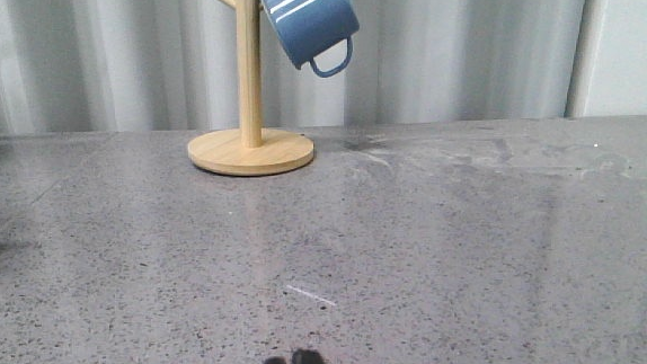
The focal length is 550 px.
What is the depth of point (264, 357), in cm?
26.0
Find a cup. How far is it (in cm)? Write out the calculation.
Location: (312, 19)
Endpoints: (279, 39), (353, 11)
Size in pixels = sqrt((353 - 279)^2 + (39 - 11)^2) = 79 px
Physical size ≈ 7.0 cm
Depth = focal length * physical size / size in pixels = 550 * 7.0 / 79 = 48.7 cm
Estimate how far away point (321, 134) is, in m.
0.646
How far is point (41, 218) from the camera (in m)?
0.436
